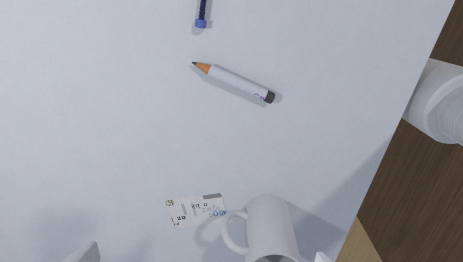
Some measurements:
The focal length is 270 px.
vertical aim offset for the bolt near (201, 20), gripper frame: 3 in up
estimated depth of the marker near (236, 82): 12 in
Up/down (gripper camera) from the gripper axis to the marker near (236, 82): Up
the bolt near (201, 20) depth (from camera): 11 in
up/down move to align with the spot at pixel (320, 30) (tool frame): 3 in up
